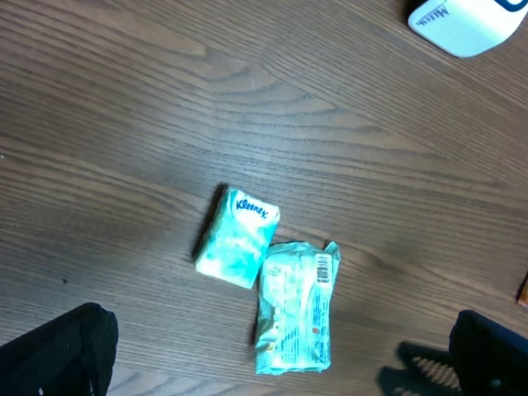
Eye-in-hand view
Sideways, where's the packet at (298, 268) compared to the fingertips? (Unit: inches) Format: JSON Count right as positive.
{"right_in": 0.7}

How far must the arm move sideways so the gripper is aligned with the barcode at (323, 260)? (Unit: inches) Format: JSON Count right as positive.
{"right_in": 1.6}

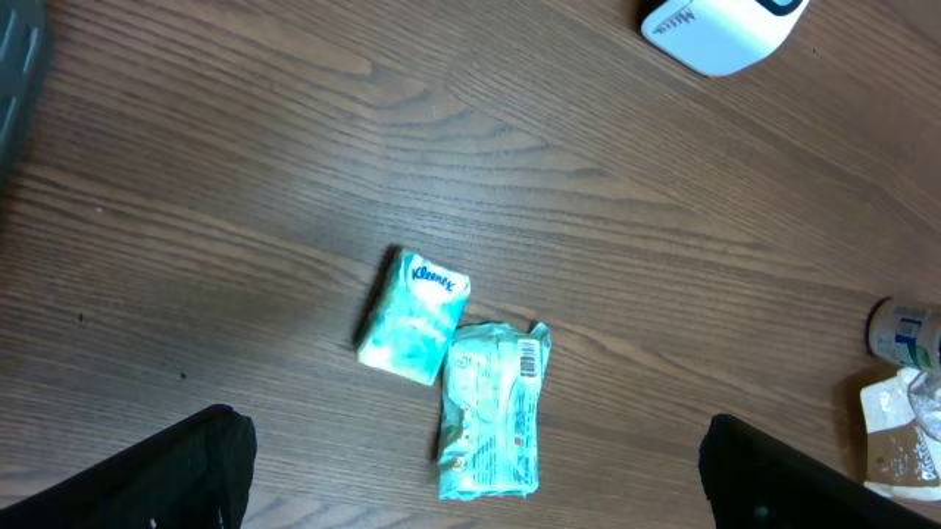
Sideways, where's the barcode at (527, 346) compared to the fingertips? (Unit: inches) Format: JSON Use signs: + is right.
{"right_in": 1.5}

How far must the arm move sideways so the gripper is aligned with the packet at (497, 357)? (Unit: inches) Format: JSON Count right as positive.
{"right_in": 0.7}

